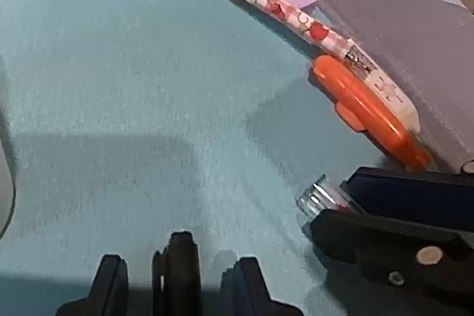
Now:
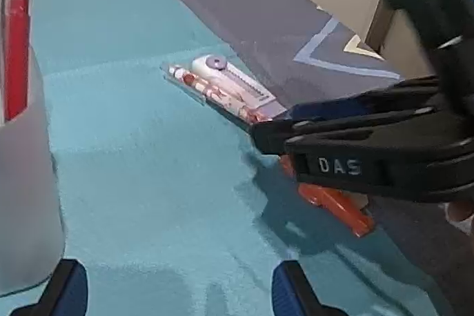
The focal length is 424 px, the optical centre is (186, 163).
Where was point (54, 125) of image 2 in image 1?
[6, 17]
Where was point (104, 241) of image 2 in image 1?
[72, 182]
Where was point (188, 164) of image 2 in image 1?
[189, 65]
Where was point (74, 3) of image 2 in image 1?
out of view
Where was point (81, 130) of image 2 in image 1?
[41, 21]
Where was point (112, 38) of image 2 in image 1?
out of view
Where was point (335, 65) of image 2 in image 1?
out of view
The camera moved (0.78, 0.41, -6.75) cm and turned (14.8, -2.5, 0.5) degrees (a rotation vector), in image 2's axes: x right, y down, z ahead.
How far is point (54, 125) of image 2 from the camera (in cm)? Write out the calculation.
Match in image 1: (6, 17)
Lens distortion: too large to triangulate
Depth ≈ 25.5 cm
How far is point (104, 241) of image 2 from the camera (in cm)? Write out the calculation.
Match in image 1: (72, 182)
Lens distortion: small
Corrected for the turn = (72, 182) rotated by (-14.8, 2.5, -0.5) degrees = (88, 296)
Disparity in y = 296 - 241 = 55 px
Pixels from centre = 296 - 163 = 133 px
Depth = (focal length * move down - pixels from centre * move ahead) / disparity = (424 * 0.41 - 133 * (-6.75)) / 55 = (173.84 - (-897.75)) / 55 = 1071.59 / 55 = 19.5 cm
